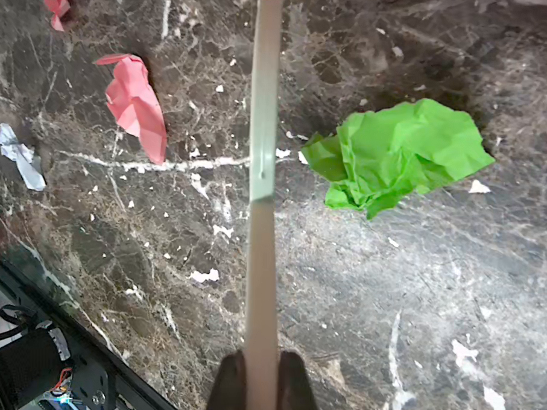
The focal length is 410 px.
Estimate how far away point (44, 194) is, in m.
0.46
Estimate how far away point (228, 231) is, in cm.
28.8
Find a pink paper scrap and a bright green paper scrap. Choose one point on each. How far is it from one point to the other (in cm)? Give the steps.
Pink paper scrap: at (134, 105), depth: about 31.1 cm
Bright green paper scrap: at (412, 148), depth: about 18.7 cm
Offset in the image plane: about 16.7 cm
Depth offset = 31.1 - 18.7 = 12.4 cm
Straight-line distance = sqrt(offset in the image plane^2 + depth offset^2) = sqrt(16.7^2 + 12.4^2) = 20.8 cm
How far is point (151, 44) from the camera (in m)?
0.31
